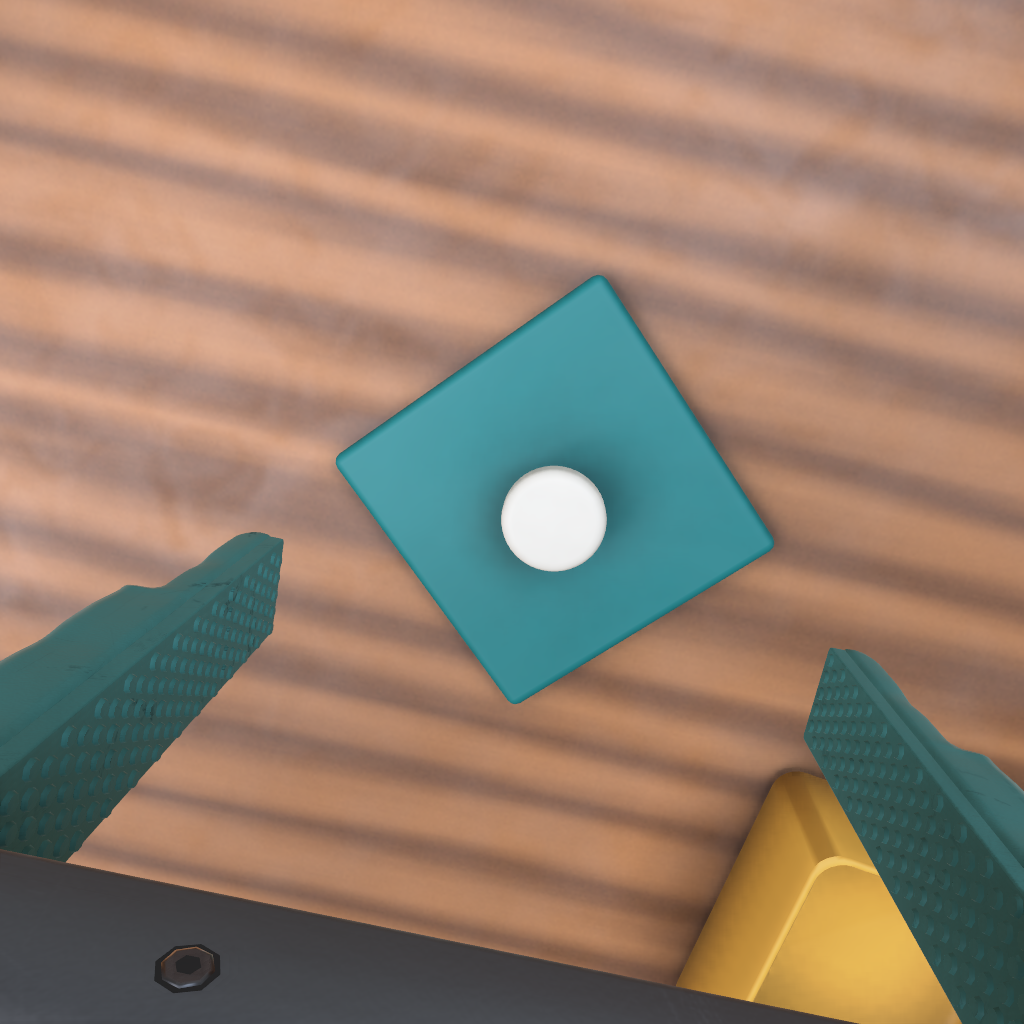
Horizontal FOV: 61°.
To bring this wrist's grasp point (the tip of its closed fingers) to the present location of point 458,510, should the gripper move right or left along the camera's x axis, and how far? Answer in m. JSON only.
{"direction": "left", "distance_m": 0.028}

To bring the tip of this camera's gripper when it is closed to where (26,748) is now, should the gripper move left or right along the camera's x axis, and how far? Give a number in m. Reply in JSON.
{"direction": "left", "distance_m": 0.068}

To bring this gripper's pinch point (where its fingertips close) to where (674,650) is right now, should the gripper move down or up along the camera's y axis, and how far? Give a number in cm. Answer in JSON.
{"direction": "down", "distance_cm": 2.4}

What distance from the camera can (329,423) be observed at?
326 mm

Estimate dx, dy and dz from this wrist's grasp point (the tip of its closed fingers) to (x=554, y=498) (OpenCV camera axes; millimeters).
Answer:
(6, -35, 86)

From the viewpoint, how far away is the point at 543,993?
0.228ft

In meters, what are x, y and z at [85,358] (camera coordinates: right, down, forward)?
(-0.160, -0.057, 0.325)

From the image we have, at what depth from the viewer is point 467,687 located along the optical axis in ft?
1.143

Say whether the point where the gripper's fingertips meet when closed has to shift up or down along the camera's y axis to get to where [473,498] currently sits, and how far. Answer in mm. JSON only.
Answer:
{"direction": "up", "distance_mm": 35}

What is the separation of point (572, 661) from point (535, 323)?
0.128m

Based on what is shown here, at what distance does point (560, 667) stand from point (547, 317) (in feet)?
0.433

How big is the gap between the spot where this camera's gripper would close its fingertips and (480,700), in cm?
15.2

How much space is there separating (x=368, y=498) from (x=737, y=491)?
13.6 centimetres

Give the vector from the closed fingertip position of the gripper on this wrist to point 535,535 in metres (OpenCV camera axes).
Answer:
(0.000, -0.022, 0.089)

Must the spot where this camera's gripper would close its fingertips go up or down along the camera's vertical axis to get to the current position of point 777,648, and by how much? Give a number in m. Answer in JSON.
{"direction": "down", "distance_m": 0.023}

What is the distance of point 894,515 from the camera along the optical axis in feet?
1.059

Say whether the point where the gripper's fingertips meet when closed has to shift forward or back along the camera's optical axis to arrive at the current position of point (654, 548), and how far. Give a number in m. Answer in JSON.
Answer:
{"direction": "forward", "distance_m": 0.117}

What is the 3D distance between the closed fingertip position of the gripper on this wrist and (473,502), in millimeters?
123

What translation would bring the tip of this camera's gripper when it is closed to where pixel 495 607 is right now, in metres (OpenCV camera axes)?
(-0.014, 0.006, 0.125)

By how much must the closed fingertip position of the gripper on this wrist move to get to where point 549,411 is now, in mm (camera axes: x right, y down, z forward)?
(5, -66, 107)
